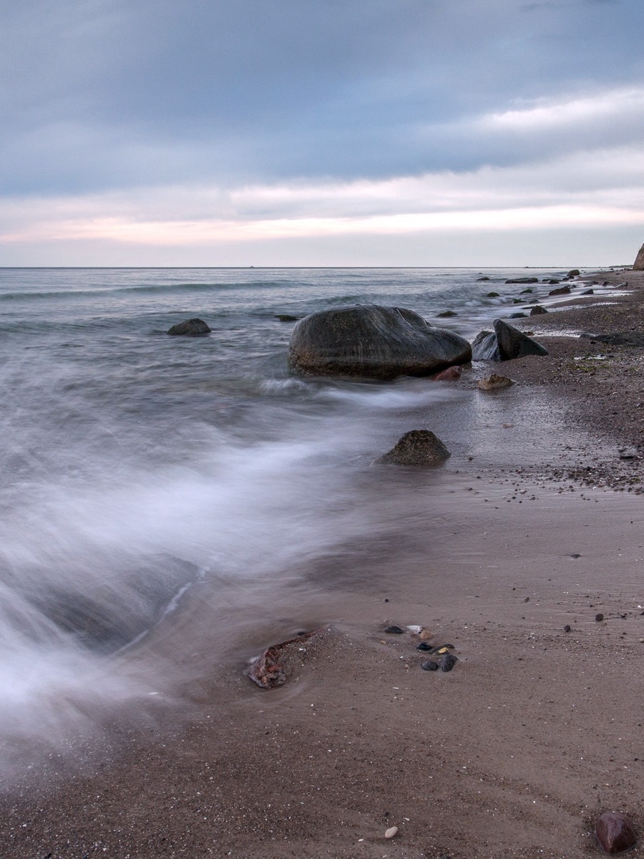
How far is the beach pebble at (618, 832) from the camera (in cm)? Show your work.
Endpoints: (615, 811), (615, 853)
True span ≈ 10.4 cm
Apparent span = 853 - 811 = 42 px
Focal length ≈ 690 px
Distance = focal length · true span / apparent span = 690 · 10.4 / 42 = 170.9 cm
